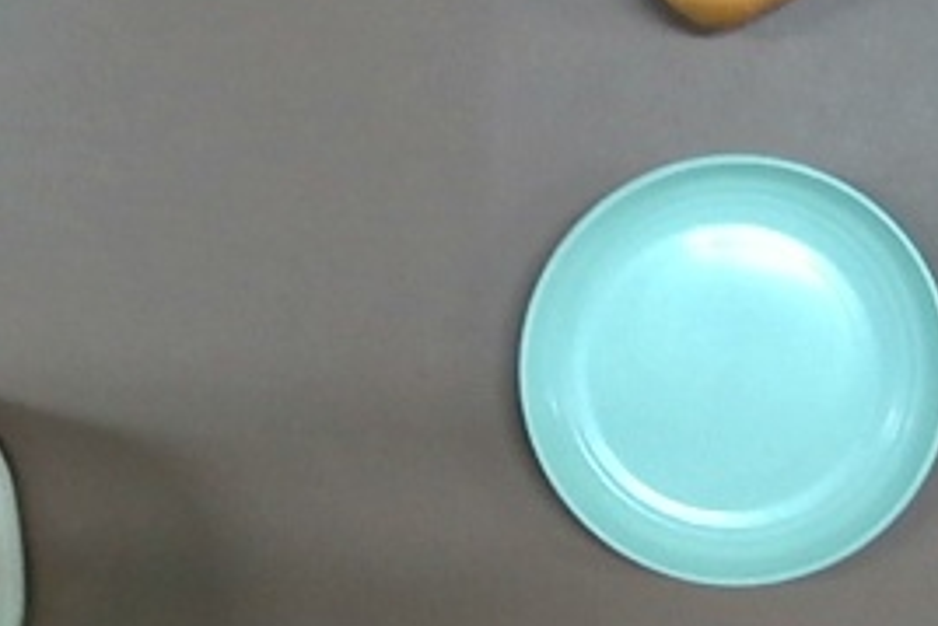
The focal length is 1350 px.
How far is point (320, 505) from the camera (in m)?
0.65
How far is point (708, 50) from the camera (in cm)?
62.9
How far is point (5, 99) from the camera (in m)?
0.64
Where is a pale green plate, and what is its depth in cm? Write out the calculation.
Position in the image: (733, 344)
Edge pixels: (736, 159), (736, 582)
Apparent size = 582 − 159 = 423 px
Real size ≈ 19.7 cm
Depth = focal length × real size / apparent size = 1350 × 19.7 / 423 = 62.9 cm
